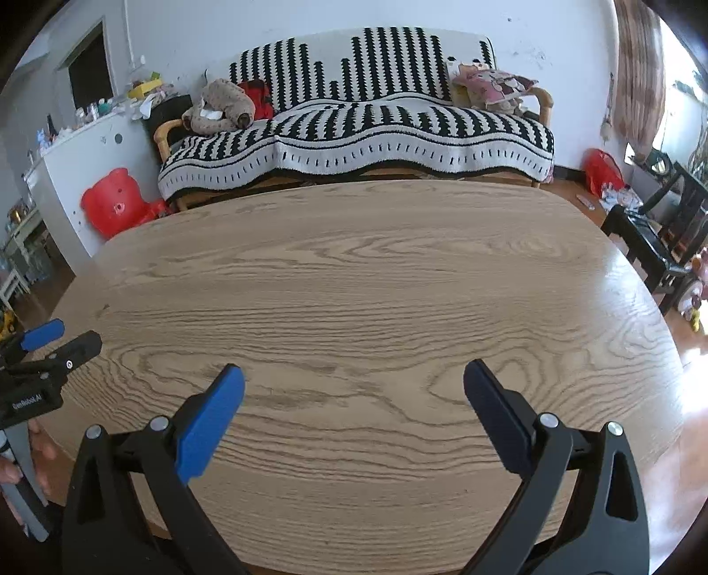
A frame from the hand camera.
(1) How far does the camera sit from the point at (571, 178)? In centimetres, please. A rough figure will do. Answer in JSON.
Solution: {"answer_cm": 148}
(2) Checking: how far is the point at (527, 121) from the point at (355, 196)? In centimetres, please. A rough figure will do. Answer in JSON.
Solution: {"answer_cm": 91}
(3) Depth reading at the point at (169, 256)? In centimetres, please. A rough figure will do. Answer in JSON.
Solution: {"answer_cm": 39}
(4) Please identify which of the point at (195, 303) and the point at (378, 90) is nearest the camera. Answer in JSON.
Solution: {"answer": "point at (195, 303)"}
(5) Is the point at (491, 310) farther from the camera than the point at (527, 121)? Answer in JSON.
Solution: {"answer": false}
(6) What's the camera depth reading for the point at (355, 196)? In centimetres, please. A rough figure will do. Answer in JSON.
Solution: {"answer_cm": 44}
